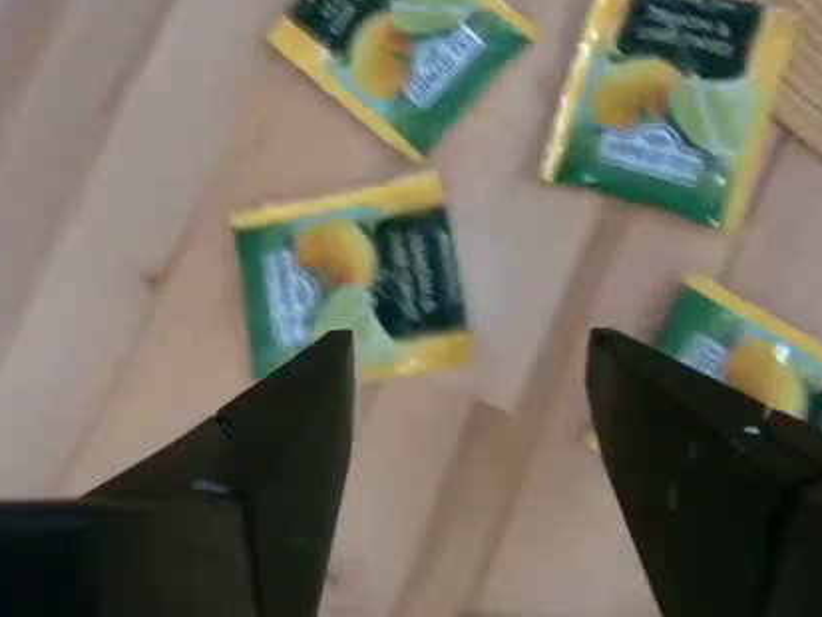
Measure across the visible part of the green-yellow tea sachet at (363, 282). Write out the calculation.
Real span ~ 7.5 cm
Edges: (245, 304), (457, 266)
Span in pixels = sqrt((457 - 245)**2 + (304 - 266)**2) = 215 px
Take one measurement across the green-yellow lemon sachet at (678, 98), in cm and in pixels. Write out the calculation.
Real span ~ 6.6 cm
Edges: (571, 70), (767, 123)
Span in pixels = sqrt((767 - 571)**2 + (123 - 70)**2) = 203 px
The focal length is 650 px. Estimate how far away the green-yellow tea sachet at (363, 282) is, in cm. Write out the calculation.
Distance from the camera = focal length * real span / span in pixels = 650 * 7.5 / 215 = 22.7 cm
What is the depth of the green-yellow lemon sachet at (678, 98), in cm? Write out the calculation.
Distance from the camera = focal length * real span / span in pixels = 650 * 6.6 / 203 = 21.1 cm
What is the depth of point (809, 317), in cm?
20.4
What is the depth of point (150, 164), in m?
0.243
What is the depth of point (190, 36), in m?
0.248
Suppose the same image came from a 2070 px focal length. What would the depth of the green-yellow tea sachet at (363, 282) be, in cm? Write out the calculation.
Distance from the camera = focal length * real span / span in pixels = 2070 * 7.5 / 215 = 72.2 cm
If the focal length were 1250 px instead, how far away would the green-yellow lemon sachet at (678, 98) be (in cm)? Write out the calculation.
Distance from the camera = focal length * real span / span in pixels = 1250 * 6.6 / 203 = 40.6 cm
